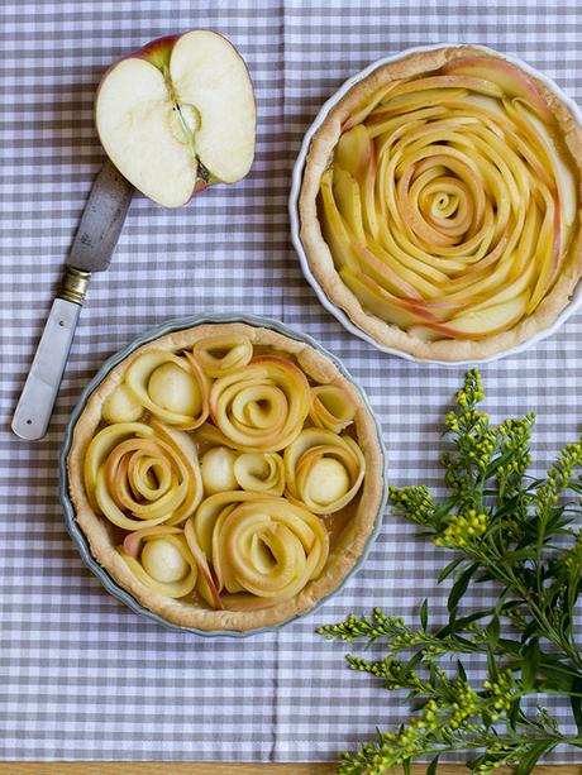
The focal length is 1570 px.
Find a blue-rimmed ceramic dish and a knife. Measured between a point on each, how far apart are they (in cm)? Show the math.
Blue-rimmed ceramic dish: at (100, 378), depth ≈ 75.6 cm
Knife: at (72, 299), depth ≈ 78.8 cm
Difference in the image plane ≈ 4.4 cm
Depth difference = 78.8 - 75.6 = 3.2 cm
Distance = sqrt(difference in the image plane^2 + depth difference^2) = sqrt(4.4^2 + 3.2^2) = 5.4 cm
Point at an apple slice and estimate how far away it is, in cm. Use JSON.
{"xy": [179, 116], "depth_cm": 75.3}
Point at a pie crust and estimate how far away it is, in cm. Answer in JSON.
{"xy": [340, 541], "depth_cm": 75.7}
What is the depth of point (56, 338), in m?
0.790
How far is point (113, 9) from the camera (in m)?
0.797
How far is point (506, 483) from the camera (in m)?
0.762
